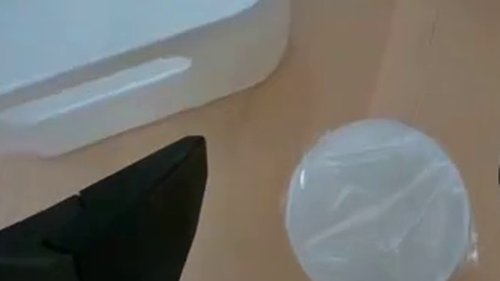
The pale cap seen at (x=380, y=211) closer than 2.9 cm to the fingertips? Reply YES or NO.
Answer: YES
